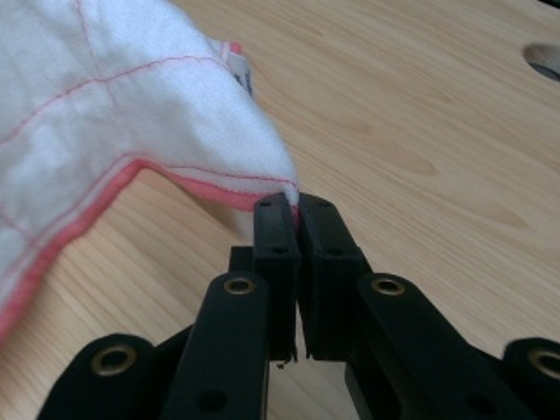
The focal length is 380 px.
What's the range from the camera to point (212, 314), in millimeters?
64 mm, roughly.
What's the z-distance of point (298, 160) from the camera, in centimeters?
Around 20.1 cm.
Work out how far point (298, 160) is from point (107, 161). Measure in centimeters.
About 9.6 cm.
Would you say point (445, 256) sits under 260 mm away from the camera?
yes
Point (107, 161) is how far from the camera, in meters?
Roughly 0.180 m from the viewpoint.
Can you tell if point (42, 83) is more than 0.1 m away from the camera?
yes
